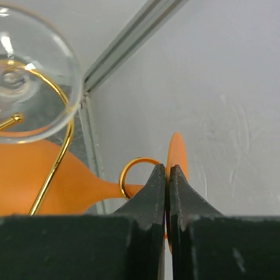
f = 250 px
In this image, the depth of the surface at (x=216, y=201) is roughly 12.9 inches.
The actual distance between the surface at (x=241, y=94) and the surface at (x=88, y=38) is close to 11.4 inches.
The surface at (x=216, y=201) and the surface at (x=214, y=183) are 1.0 inches apart.
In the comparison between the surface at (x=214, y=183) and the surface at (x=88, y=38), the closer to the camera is the surface at (x=214, y=183).
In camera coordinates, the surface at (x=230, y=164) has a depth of 12.1 inches.
